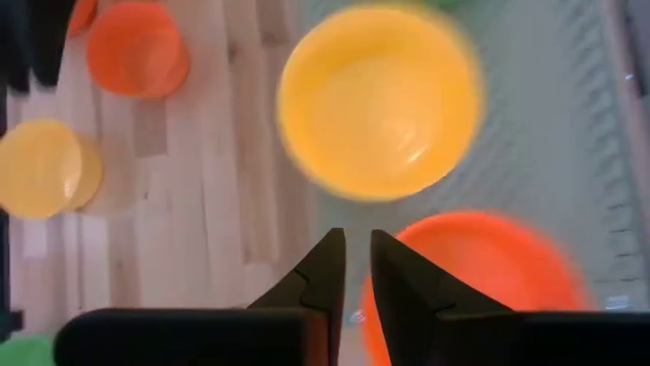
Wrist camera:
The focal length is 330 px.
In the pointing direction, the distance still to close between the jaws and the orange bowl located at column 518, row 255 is 0.076 meters.
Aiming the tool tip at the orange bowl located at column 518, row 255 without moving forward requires 0.106 meters to the right and 0.052 meters down.
